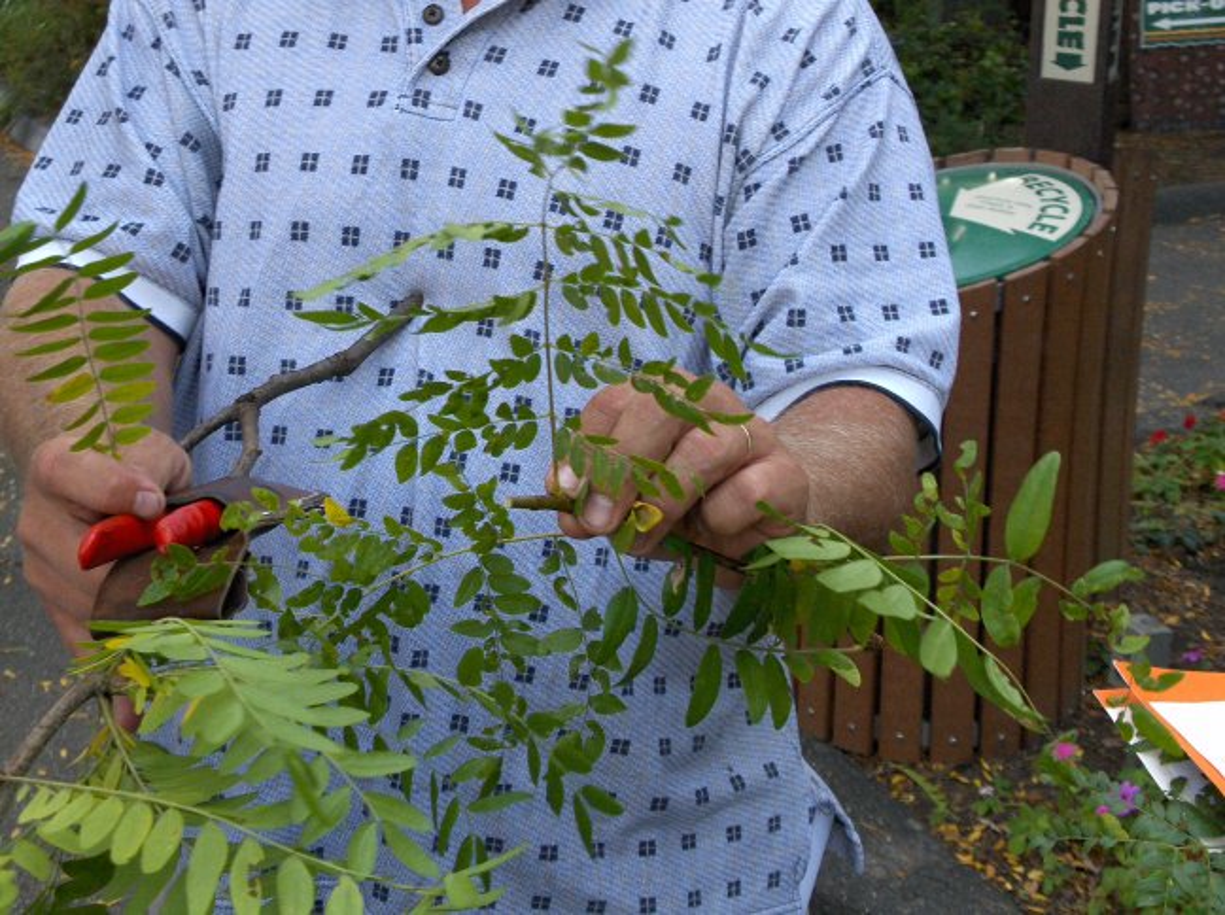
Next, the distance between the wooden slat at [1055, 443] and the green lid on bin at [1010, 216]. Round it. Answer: 1 foot.
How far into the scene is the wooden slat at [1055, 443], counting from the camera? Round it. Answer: 10 feet.
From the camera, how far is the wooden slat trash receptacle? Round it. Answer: 10 feet.
